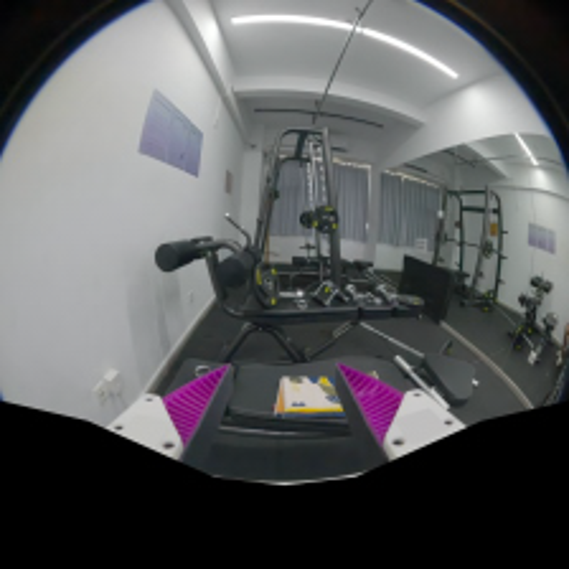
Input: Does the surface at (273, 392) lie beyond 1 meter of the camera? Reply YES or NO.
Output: NO
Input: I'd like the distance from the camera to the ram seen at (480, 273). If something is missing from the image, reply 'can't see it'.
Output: can't see it
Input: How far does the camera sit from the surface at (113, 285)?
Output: 0.84 meters
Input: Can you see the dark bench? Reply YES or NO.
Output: YES
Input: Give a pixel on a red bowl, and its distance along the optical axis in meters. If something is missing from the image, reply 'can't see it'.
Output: can't see it
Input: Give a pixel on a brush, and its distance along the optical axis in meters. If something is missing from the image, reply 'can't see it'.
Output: can't see it
